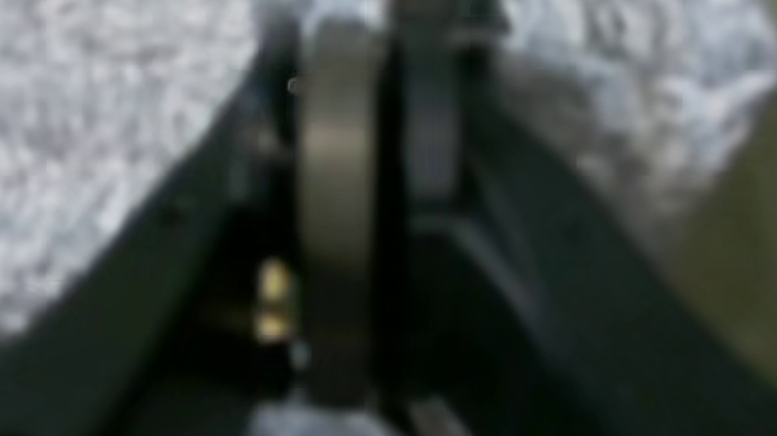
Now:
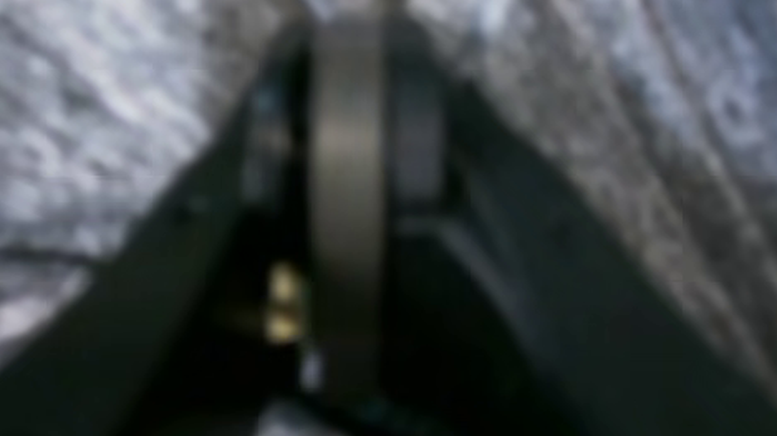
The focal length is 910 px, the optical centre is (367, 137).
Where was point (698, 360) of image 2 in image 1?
on the gripper
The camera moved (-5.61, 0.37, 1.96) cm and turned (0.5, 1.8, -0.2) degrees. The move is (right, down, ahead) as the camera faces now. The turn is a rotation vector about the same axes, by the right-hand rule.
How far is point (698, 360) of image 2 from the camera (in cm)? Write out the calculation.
Match in image 1: it moves with the camera, so can't triangulate
Depth ≈ 6.8 cm
